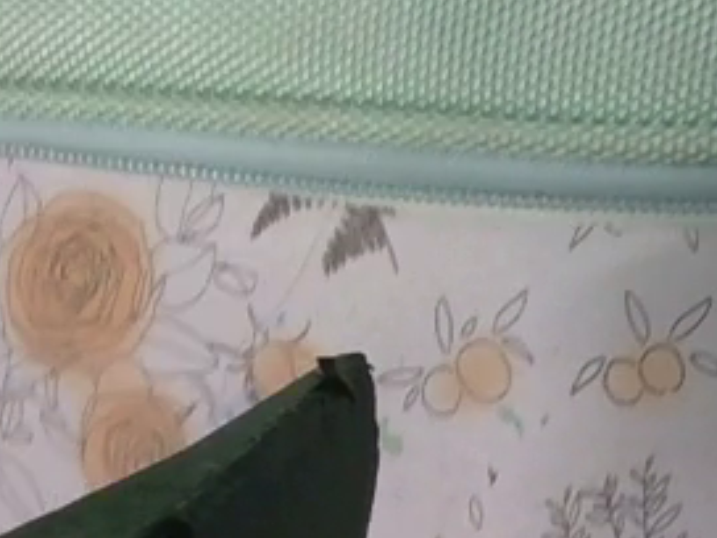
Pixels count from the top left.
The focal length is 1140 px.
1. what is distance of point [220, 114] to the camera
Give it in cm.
15.5 cm.
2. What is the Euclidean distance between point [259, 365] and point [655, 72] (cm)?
14.4 cm.
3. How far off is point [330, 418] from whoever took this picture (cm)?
13.1 cm.
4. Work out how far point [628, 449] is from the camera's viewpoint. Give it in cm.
22.0 cm.
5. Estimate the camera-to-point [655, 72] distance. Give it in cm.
13.0 cm.
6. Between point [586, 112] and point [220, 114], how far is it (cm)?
4.9 cm.
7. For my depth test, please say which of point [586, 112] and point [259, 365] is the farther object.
Point [259, 365].
